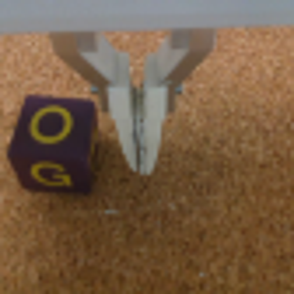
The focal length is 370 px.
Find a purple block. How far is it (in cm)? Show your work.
Position in the image: (54, 145)
Opposite edges: (49, 191), (56, 101)
Size in pixels = sqrt((56 - 49)^2 + (191 - 101)^2) = 90 px
Physical size: about 4.6 cm
Depth = focal length * physical size / size in pixels = 370 * 4.6 / 90 = 18.9 cm
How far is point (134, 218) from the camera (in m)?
0.186
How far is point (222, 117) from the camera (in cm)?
22.6
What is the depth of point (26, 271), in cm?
16.9
